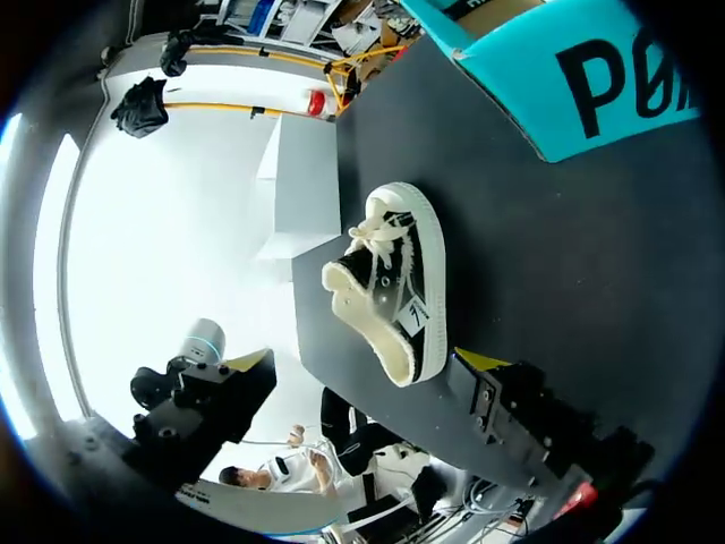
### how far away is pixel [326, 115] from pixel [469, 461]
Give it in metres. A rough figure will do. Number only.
2.4

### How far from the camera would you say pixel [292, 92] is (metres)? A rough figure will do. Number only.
1.7

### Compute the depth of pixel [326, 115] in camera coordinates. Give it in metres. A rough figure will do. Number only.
1.9

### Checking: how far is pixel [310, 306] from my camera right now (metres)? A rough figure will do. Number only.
0.7

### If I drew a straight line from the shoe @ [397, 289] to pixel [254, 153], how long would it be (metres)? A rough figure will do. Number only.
1.8

